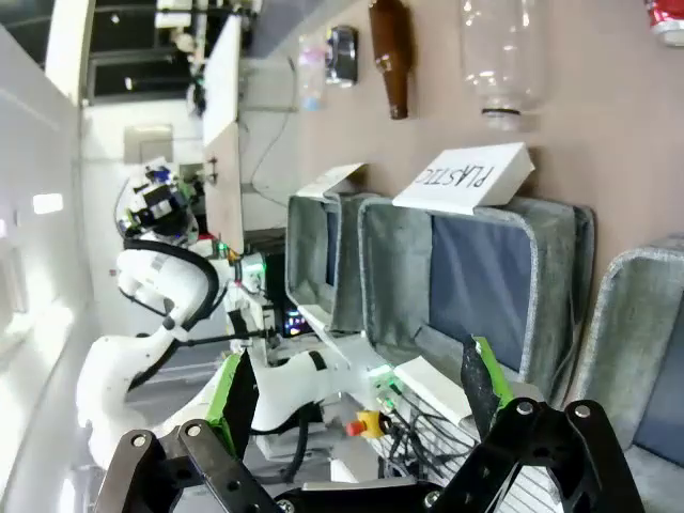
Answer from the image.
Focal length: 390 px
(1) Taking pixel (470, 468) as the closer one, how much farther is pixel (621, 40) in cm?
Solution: 16.1 cm
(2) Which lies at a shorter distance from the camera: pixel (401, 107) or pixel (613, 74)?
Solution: Pixel (613, 74)
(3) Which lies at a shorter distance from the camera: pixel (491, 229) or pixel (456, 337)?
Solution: Pixel (491, 229)
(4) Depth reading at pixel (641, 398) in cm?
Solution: 25.3 cm
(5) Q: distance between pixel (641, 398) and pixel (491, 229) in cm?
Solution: 24.9 cm
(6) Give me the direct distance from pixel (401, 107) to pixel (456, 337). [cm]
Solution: 32.3 cm
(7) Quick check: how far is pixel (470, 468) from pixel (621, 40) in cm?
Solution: 36.2 cm
